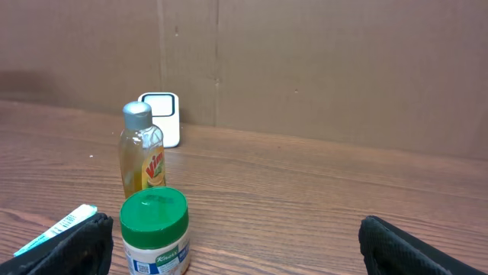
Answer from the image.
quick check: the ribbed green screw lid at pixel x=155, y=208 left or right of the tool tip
Left.
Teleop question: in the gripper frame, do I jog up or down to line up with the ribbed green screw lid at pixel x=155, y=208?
Down.
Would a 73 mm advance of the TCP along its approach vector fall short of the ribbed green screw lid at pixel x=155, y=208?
Yes.
